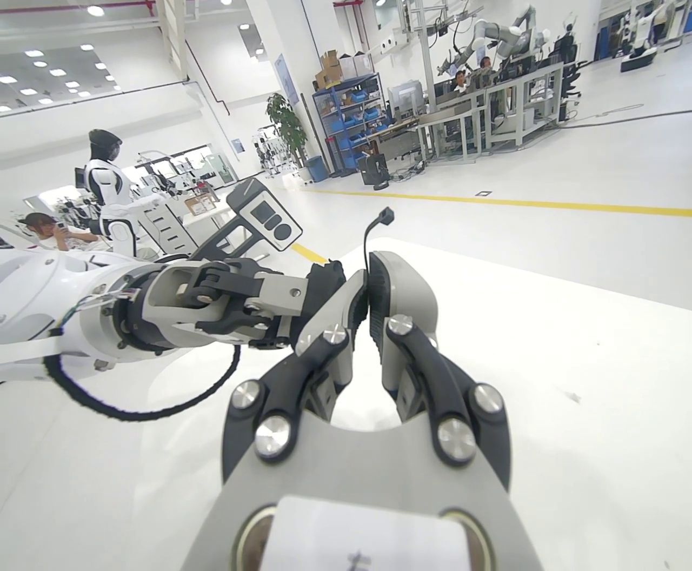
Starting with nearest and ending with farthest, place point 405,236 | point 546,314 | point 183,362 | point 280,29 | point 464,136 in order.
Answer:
point 546,314 < point 183,362 < point 405,236 < point 464,136 < point 280,29

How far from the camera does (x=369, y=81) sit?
165.00 inches

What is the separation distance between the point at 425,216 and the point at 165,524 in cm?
235.0

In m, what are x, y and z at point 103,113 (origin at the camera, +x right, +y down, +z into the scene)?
(-5.176, -3.024, 4.719)

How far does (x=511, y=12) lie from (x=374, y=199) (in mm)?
3622

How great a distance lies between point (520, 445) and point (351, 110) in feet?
16.37

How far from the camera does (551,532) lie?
177mm

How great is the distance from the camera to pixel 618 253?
126.2cm

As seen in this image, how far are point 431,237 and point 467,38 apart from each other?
10.657ft

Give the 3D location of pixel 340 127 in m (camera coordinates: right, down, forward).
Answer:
(-0.484, -2.543, 4.382)

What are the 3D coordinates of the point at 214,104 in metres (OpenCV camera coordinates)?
(-3.573, -3.807, 5.647)

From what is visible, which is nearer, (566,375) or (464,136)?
(566,375)

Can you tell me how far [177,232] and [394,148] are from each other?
10.847 ft

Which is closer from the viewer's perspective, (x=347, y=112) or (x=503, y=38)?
(x=503, y=38)

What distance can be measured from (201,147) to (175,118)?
0.70 metres

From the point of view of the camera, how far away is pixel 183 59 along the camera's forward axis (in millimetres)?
5199

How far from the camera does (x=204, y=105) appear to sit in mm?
5559

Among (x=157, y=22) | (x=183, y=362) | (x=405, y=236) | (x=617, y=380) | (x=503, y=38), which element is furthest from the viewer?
(x=157, y=22)

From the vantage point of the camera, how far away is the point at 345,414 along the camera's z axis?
11.45 inches

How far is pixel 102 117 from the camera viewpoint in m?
4.71

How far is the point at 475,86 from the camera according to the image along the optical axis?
10.534 ft

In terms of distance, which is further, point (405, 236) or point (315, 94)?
point (315, 94)

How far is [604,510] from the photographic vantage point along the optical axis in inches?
7.00
